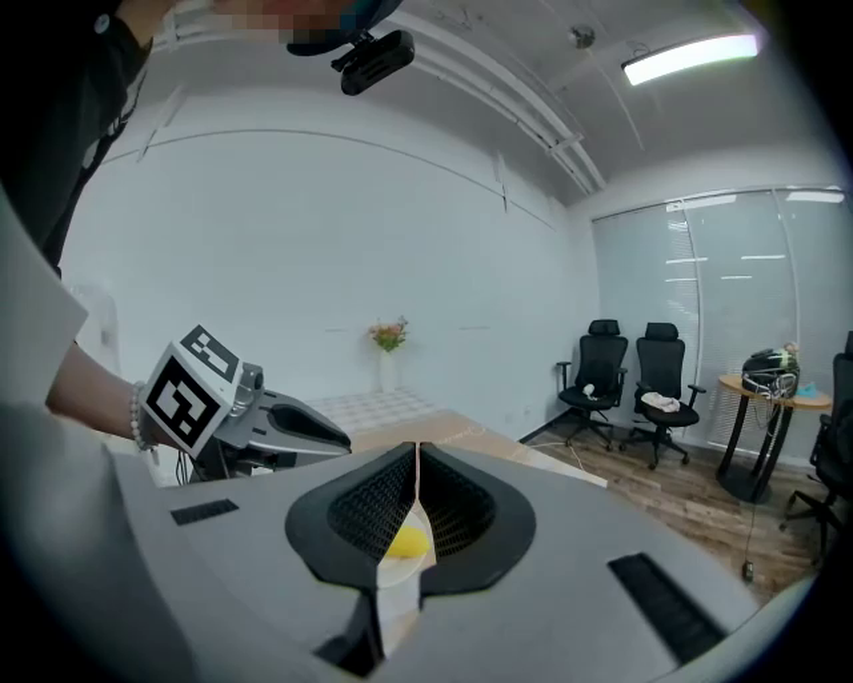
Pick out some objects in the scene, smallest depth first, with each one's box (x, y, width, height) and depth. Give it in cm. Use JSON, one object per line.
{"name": "flower bouquet", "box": [369, 316, 40, 36], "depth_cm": 87.6}
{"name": "white flower vase", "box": [379, 350, 20, 44], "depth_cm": 92.7}
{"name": "black office chair", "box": [557, 320, 71, 131], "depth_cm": 163.3}

